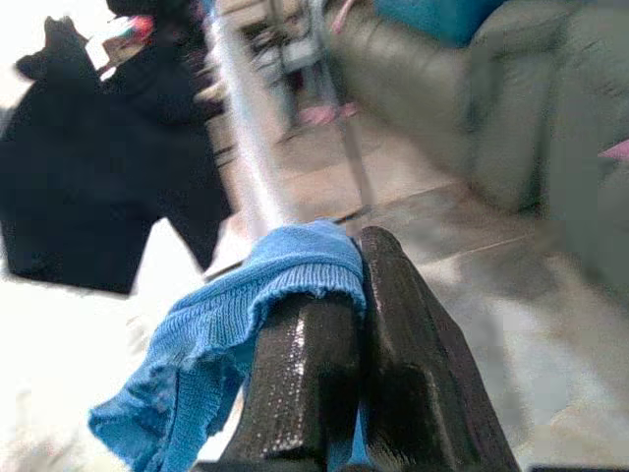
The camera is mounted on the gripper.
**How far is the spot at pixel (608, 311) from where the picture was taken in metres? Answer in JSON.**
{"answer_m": 0.886}

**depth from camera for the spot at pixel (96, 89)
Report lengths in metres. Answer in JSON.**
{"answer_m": 0.476}

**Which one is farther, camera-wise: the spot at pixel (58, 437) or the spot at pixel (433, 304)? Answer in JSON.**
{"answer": "spot at pixel (58, 437)"}

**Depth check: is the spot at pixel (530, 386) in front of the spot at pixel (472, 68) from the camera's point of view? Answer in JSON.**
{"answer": true}

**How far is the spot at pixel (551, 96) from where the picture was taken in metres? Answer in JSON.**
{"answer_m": 0.843}

